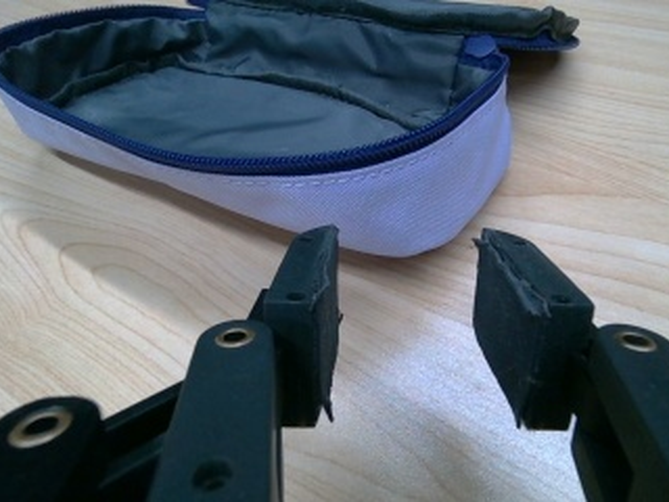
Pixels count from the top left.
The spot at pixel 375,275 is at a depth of 160 mm.
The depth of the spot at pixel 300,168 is 120 mm.
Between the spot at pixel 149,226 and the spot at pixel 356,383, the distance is 109 mm.
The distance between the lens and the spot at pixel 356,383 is 135 mm.
